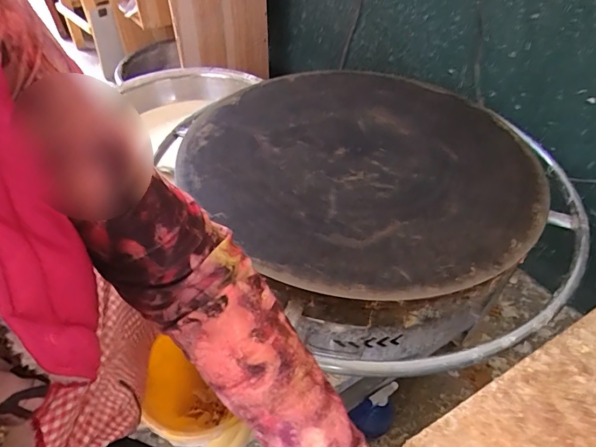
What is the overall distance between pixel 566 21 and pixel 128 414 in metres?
0.939

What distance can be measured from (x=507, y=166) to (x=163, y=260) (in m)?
0.555

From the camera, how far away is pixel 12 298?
0.636 feet

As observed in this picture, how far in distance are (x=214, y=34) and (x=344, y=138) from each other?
1.033 meters

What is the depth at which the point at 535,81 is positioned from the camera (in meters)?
0.854

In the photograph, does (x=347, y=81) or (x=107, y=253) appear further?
(x=347, y=81)

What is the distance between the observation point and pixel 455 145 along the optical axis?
660 mm

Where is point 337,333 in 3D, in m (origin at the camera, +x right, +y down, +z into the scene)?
(0.055, 0.152, 0.557)

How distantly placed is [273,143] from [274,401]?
47.4cm

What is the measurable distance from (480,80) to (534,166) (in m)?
0.410

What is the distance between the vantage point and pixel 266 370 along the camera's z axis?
294 mm

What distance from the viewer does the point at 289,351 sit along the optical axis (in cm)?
30.6

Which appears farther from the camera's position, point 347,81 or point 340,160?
point 347,81

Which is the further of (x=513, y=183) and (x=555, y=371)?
(x=513, y=183)

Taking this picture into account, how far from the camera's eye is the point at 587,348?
1.428 feet

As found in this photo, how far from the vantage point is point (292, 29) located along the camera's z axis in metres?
1.696

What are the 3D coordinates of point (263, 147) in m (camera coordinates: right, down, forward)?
(-0.058, -0.128, 0.681)

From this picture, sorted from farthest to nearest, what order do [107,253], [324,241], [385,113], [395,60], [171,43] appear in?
[171,43] → [395,60] → [385,113] → [324,241] → [107,253]

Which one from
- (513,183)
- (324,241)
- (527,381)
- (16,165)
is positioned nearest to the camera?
(16,165)

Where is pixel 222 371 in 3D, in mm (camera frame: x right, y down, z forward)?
(-56, 111, 301)

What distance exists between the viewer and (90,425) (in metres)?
0.413

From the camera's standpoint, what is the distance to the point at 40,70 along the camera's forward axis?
0.725 feet

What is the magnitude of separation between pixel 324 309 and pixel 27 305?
1.151 ft
